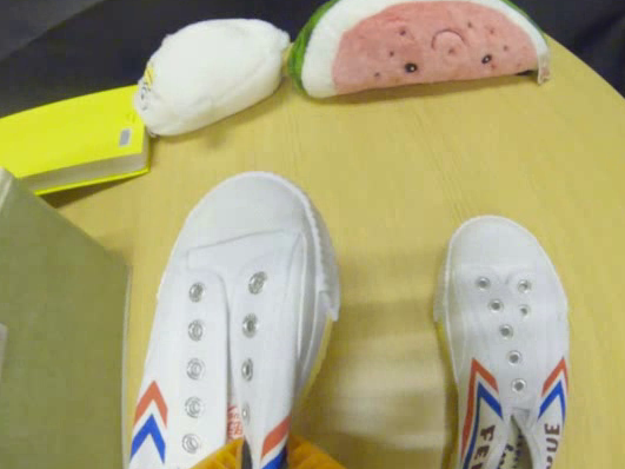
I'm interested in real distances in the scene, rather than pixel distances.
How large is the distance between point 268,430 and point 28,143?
488mm

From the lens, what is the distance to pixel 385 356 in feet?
0.81

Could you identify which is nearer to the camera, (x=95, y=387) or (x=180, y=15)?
(x=95, y=387)

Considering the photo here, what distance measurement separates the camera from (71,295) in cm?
24.5

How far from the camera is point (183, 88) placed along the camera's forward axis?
1.149 feet

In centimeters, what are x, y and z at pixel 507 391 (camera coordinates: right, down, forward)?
(11.3, 9.4, 17.4)

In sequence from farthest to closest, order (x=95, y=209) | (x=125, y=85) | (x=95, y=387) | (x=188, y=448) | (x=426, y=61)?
1. (x=125, y=85)
2. (x=95, y=209)
3. (x=426, y=61)
4. (x=95, y=387)
5. (x=188, y=448)

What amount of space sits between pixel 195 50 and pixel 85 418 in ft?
1.34

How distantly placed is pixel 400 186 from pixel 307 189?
8.4cm

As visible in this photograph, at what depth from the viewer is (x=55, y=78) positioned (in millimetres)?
523

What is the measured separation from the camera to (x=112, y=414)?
24.2 centimetres

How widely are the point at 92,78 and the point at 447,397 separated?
747mm

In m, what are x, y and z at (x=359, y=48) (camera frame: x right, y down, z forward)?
(0.052, -0.213, 0.333)

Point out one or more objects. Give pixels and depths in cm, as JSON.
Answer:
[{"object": "watermelon-slice plush", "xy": [419, 39], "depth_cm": 32.0}, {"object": "olive fabric storage box", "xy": [7, 369], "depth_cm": 16.1}, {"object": "white plush", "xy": [213, 74], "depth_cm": 34.9}, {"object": "white canvas shoe", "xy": [237, 309], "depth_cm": 14.9}, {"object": "yellow book", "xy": [66, 138], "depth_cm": 38.5}]

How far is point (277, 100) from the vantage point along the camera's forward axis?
439 mm

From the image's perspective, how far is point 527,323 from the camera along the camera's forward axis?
195 millimetres

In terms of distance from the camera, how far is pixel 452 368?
23.0 centimetres

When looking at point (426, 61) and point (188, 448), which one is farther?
point (426, 61)
